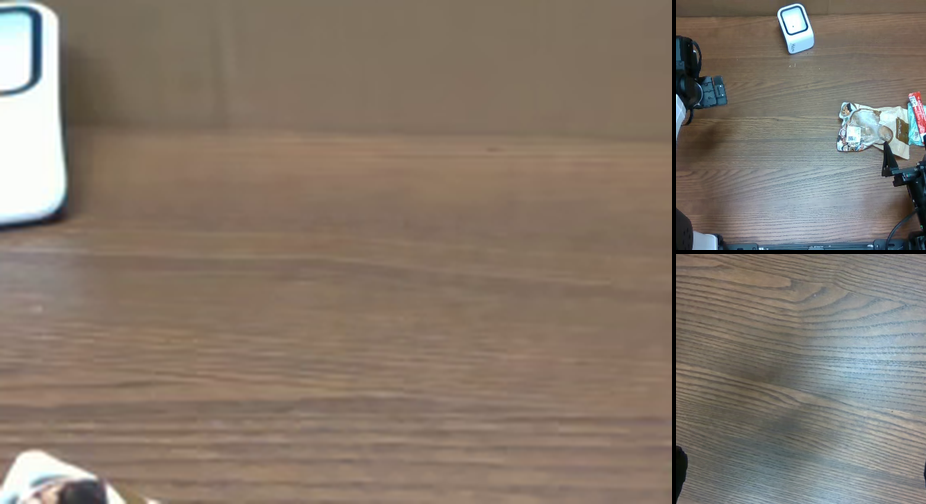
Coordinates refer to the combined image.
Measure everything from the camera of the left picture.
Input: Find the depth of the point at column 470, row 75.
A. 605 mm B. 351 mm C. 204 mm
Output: A
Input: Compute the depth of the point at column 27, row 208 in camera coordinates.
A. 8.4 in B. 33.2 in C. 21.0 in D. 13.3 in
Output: C
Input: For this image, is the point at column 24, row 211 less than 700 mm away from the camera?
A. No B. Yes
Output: B
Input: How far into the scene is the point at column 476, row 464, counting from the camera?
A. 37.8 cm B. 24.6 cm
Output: A
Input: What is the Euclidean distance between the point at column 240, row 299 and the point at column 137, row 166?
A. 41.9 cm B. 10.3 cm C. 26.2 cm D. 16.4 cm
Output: D
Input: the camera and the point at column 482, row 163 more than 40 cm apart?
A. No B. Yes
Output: B
